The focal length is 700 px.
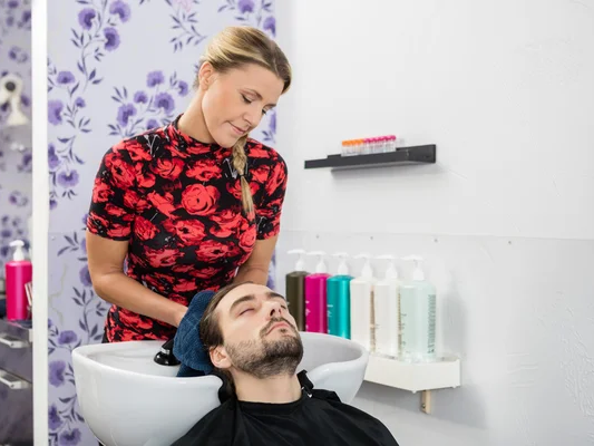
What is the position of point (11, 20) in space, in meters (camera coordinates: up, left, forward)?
(0.91, 1.28, 3.16)

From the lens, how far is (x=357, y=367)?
1443 millimetres

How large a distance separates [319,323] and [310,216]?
417mm

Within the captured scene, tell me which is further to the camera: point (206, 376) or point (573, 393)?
point (573, 393)

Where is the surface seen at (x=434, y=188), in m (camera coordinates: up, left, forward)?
(0.10, -0.40, 2.02)

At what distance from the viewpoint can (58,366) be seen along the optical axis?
2097mm

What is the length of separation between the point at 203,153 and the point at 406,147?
2.24 feet

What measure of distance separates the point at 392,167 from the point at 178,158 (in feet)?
2.55

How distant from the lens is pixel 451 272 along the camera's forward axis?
1.96 meters

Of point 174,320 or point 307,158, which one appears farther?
point 307,158

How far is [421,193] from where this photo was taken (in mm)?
2052

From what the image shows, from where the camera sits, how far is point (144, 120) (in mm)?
2246

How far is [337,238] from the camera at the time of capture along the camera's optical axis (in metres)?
2.33

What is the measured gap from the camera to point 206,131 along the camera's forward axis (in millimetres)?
1619

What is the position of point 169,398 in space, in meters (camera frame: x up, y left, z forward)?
(-0.31, 0.23, 1.26)

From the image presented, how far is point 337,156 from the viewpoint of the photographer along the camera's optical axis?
222 centimetres

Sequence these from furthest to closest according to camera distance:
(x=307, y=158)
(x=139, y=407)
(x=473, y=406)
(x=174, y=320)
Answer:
(x=307, y=158), (x=473, y=406), (x=174, y=320), (x=139, y=407)

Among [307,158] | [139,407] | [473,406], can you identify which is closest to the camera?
[139,407]

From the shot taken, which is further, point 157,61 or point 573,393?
point 157,61

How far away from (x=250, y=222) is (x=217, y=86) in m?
0.33

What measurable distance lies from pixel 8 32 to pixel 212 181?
6.65 feet

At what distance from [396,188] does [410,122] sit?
0.21 m

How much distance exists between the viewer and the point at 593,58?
1641 millimetres
